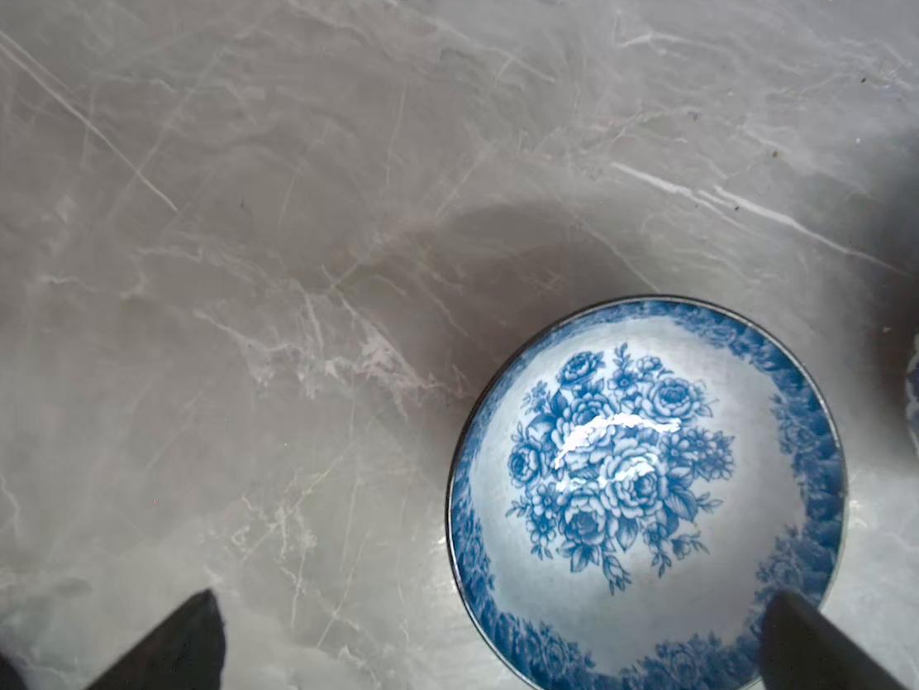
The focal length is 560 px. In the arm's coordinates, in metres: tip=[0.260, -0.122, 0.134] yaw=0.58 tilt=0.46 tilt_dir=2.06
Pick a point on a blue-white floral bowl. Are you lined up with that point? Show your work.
Blue-white floral bowl: at (650, 473)
Going straight down, the gripper lands at: (481, 483)
Offset right in the picture ≈ 0.065 m
Offset up in the picture ≈ -0.008 m
Picture right, in the arm's axes = (cos(yaw), sin(yaw)) = (cos(0.58), sin(0.58)) = (0.836, 0.548)
Picture up, in the arm's axes = (-sin(yaw), cos(yaw)) = (-0.548, 0.836)
Move = offset right · picture right + offset up · picture up = 0.065 · (0.836, 0.548) + (-0.008) · (-0.548, 0.836) = (0.059, 0.029) m
New position = tip + move = (0.260, -0.122) + (0.059, 0.029) = (0.319, -0.093) m
Length of the move = √(0.059² + 0.029²) = 0.066 m
Lined up (within 0.02 m)? 0.066 ≥ 0.02, so no
